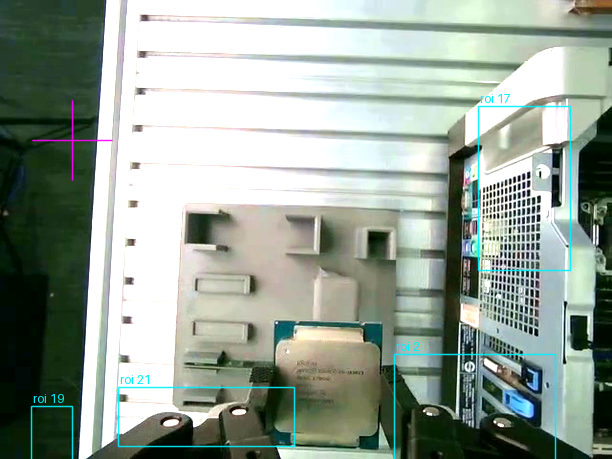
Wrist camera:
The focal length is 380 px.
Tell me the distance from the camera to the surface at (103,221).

39.2 cm

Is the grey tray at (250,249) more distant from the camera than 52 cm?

no

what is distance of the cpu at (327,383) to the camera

15.2 cm

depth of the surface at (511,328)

27.4 cm

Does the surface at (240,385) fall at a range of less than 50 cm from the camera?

yes

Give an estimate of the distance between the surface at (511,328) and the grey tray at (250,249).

23.9 cm

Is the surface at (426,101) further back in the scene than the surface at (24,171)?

no

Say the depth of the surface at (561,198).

23.5 cm

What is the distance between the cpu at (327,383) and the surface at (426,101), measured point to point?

33.5 cm

